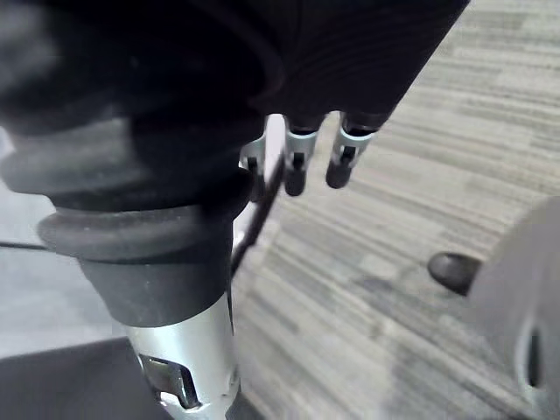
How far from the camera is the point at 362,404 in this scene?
579 mm

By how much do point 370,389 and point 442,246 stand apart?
1.122 ft

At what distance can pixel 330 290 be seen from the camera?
25.60 inches

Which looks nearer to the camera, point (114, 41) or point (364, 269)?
point (114, 41)

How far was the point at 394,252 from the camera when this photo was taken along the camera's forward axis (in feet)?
1.892

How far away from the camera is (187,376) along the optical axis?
81 mm

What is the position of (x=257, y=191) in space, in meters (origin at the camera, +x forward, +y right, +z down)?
(0.169, -0.010, -0.018)

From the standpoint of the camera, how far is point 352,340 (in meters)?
0.607

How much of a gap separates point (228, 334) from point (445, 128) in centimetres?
63.1

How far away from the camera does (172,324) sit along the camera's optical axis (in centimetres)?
7.2

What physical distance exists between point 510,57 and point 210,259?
0.715 meters

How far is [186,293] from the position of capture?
2.76 inches

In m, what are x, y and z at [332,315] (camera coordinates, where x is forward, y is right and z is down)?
(0.638, 0.143, 0.230)

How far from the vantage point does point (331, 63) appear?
0.066 metres

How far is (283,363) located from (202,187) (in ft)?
2.459

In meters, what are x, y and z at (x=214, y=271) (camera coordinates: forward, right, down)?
(0.075, -0.017, 0.015)

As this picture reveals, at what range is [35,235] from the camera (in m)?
0.387

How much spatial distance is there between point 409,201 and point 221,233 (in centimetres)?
59.1

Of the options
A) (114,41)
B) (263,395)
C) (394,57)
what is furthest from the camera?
(263,395)

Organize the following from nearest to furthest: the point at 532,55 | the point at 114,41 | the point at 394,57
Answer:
the point at 114,41 → the point at 394,57 → the point at 532,55

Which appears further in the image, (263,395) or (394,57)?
(263,395)

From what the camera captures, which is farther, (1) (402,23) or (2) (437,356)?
(2) (437,356)

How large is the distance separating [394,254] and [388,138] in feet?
0.864
